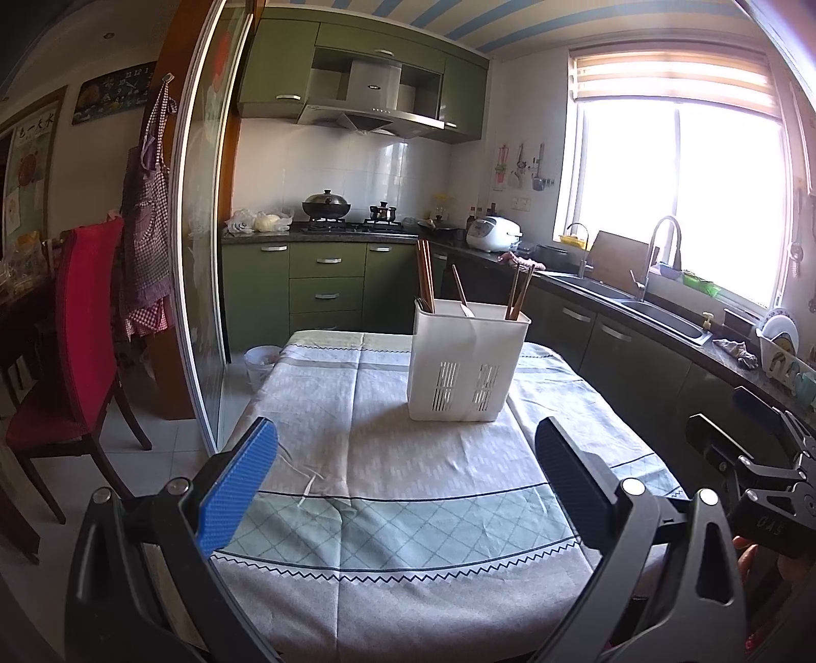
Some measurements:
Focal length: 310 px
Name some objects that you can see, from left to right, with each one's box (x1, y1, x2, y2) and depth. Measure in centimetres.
- white trash bin: [244, 346, 282, 392], 159.7 cm
- stainless steel range hood: [298, 59, 444, 139], 167.4 cm
- small cooking pot: [302, 190, 351, 219], 179.1 cm
- small cooking pot: [370, 201, 396, 222], 206.6 cm
- white dish rack: [407, 299, 530, 421], 38.7 cm
- white rice cooker: [466, 216, 522, 252], 167.5 cm
- stainless steel sink: [545, 272, 631, 300], 128.3 cm
- wooden cutting board: [589, 231, 648, 295], 131.1 cm

